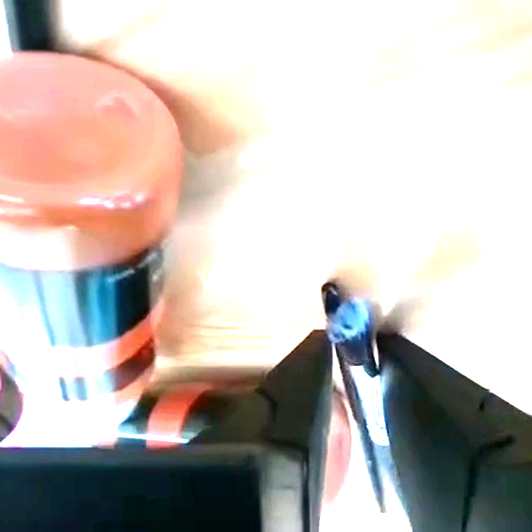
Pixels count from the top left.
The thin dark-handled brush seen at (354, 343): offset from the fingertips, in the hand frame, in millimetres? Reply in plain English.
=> 1 mm to the left, 4 mm up and 4 mm back to get there.
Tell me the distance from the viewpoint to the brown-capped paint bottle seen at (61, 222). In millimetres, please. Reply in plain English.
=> It's 60 mm away.
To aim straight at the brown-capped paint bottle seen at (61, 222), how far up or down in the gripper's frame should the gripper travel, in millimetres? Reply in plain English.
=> The brown-capped paint bottle seen at (61, 222) is 40 mm up.
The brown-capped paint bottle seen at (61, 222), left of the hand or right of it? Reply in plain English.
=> Left, that's it.
